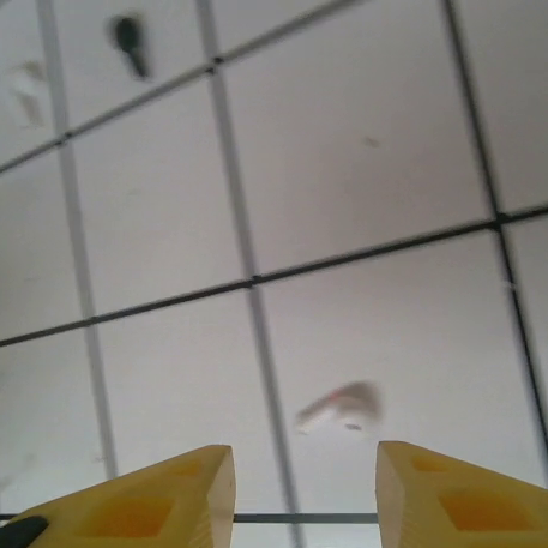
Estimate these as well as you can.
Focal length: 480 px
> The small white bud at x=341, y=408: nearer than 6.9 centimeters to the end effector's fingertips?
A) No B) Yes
A) No
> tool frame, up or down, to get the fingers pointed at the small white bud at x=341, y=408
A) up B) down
B) down
